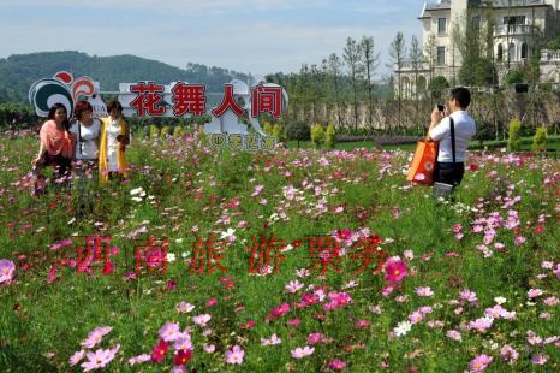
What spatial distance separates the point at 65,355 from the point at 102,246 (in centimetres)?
218

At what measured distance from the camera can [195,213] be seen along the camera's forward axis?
20.4 ft

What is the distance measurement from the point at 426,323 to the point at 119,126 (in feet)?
16.3

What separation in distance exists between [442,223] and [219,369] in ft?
8.05

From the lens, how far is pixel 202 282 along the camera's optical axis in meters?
3.99

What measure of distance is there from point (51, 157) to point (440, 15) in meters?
51.0

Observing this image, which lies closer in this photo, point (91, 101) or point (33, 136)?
point (91, 101)

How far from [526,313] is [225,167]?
15.9ft

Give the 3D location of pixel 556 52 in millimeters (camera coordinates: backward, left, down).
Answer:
(-41121, -18927, -9162)

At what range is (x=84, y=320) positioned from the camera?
11.6 ft

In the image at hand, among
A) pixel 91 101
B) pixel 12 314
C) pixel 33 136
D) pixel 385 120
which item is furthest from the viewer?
pixel 385 120

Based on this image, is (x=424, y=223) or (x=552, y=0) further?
(x=552, y=0)

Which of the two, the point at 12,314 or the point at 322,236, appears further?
the point at 322,236

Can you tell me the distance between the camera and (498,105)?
2810 centimetres

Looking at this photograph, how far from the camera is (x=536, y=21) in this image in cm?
4965

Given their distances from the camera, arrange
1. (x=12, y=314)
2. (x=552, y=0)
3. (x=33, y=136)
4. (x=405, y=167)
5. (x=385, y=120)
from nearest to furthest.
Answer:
(x=12, y=314) < (x=405, y=167) < (x=33, y=136) < (x=385, y=120) < (x=552, y=0)

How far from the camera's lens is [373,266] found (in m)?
4.15

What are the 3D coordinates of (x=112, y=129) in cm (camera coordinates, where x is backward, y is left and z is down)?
(-717, 191, -65)

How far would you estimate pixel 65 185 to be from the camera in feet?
23.2

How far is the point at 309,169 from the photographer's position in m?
7.19

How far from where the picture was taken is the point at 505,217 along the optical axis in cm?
494

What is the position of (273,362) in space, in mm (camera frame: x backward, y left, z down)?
(-2819, 29, 802)

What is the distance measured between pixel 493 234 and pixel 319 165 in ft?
10.9
